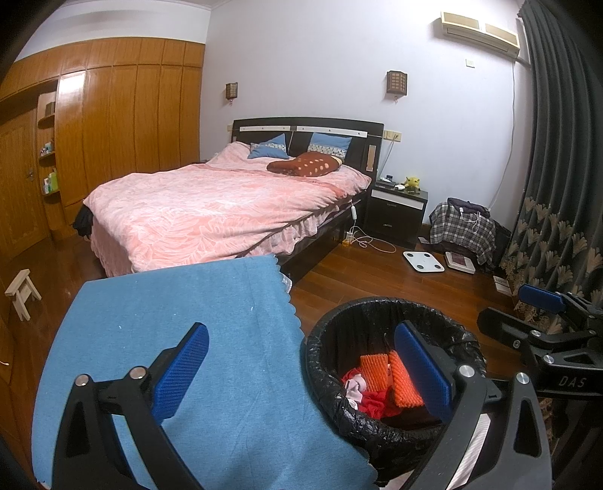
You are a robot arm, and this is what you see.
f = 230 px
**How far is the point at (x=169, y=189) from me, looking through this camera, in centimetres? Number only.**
120.4

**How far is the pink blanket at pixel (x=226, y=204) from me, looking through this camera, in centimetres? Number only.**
95.8

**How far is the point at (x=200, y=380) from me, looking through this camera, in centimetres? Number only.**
30.3

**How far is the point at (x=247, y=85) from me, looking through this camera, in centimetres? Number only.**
234.7

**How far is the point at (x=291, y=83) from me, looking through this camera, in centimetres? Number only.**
209.1

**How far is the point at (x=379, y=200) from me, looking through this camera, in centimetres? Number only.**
183.1

